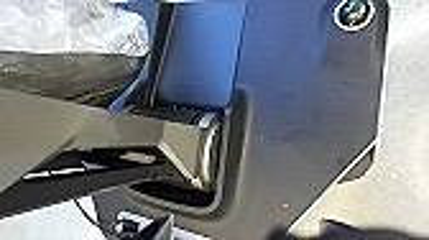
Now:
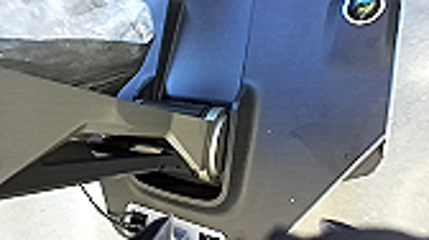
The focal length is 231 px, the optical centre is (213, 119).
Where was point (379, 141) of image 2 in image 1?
[369, 147]
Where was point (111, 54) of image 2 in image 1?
[111, 67]
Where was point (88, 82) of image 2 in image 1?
[90, 93]
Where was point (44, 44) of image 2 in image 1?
[48, 57]
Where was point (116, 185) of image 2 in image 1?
[109, 195]
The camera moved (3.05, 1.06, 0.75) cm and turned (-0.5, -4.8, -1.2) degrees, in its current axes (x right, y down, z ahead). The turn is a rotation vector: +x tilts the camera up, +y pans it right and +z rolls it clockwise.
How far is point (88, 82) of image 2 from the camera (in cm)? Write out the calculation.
In image 1: (90, 93)
Lens distortion: small
With the camera's turn undone = (90, 93) rotated by (0.5, 4.8, 1.2) degrees = (114, 90)
Disparity in x = 114 - 88 = 26 px
Pixels from centre = 114 - 213 = -99 px
Depth = (focal length * move right - pixels from centre * move ahead) / disparity = (231 * 3.05 - (-99) * 0.75) / 26 = (704.55 - (-74.25)) / 26 = 778.8 / 26 = 30.0 cm
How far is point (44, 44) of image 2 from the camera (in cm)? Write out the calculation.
In image 1: (48, 57)
Lens distortion: small
With the camera's turn undone = (48, 57) rotated by (0.5, 4.8, 1.2) degrees = (77, 55)
Disparity in x = 77 - 44 = 33 px
Pixels from centre = 77 - 213 = -136 px
Depth = (focal length * move right - pixels from centre * move ahead) / disparity = (231 * 3.05 - (-136) * 0.75) / 33 = (704.55 - (-102)) / 33 = 806.55 / 33 = 24.4 cm
